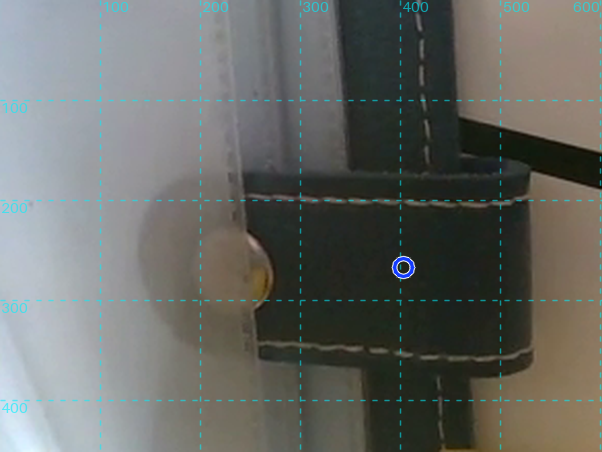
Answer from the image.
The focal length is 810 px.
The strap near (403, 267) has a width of 1 inch.
